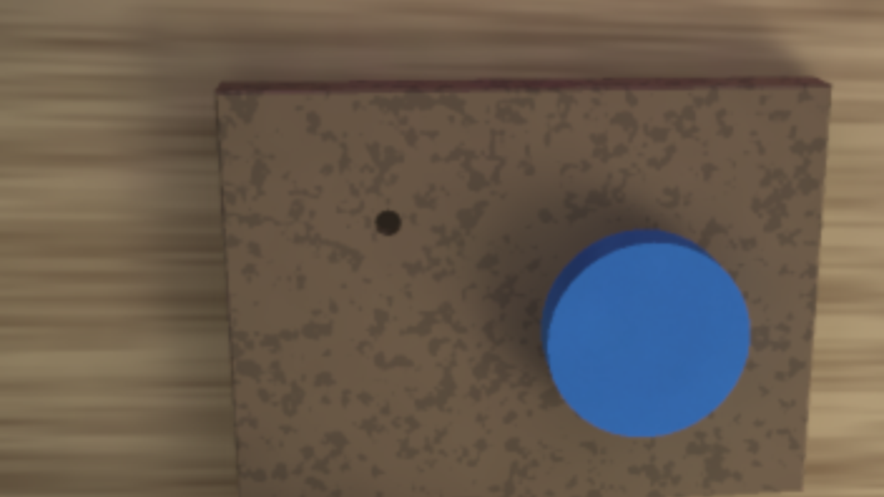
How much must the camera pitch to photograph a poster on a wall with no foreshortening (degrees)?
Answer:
73
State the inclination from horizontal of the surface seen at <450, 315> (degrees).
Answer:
0
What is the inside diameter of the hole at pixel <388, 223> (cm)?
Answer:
0.4
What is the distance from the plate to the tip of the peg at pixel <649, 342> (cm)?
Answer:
0.8
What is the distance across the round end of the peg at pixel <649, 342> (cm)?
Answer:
3.2
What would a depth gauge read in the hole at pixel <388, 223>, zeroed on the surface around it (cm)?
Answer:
0.3
